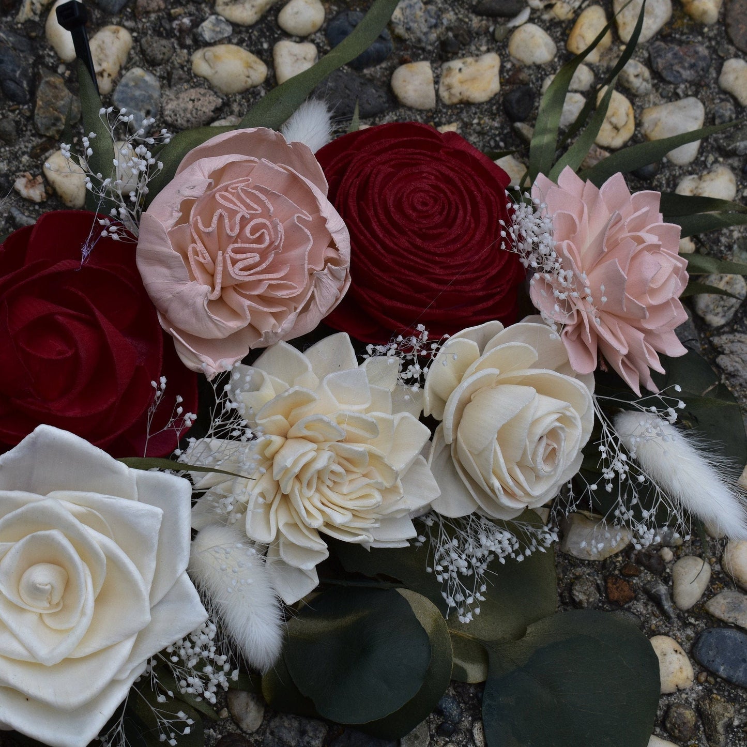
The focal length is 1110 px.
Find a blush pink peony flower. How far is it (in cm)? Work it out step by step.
Pixel: (243, 248)
Opposite edges: (202, 369), (281, 134)
Apparent size = √((281 - 202)² + (369 - 134)²) = 248 px
Actual size ≈ 7.3 cm
Distance = focal length × actual size / apparent size = 1110 × 7.3 / 248 = 32.7 cm
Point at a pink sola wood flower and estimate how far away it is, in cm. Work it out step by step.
Pixel: (611, 277)
Opposite edges: (570, 169), (638, 394)
Apparent size = √((638 - 570)² + (394 - 169)²) = 235 px
Actual size ≈ 7.5 cm
Distance = focal length × actual size / apparent size = 1110 × 7.5 / 235 = 35.4 cm
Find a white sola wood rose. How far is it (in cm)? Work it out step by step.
Pixel: (317, 458)
Opposite edges: (268, 570), (369, 359)
Apparent size = √((369 - 268)² + (570 - 359)²) = 234 px
Actual size ≈ 6.9 cm
Distance = focal length × actual size / apparent size = 1110 × 6.9 / 234 = 32.7 cm
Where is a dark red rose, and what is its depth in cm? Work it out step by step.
Pixel: (421, 233)
Opposite edges: (383, 125), (453, 332)
Apparent size = √((453 - 383)² + (332 - 125)²) = 219 px
Actual size ≈ 6.8 cm
Distance = focal length × actual size / apparent size = 1110 × 6.8 / 219 = 34.5 cm
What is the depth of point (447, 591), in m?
0.362
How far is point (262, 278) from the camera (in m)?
0.323
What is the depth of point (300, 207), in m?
0.334
